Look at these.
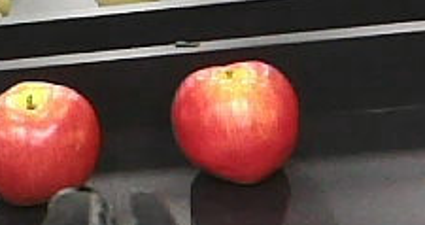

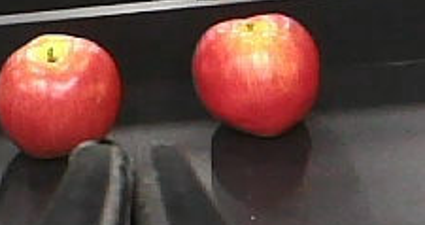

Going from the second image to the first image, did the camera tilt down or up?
up
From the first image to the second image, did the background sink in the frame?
no
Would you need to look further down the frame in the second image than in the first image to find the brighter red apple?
no
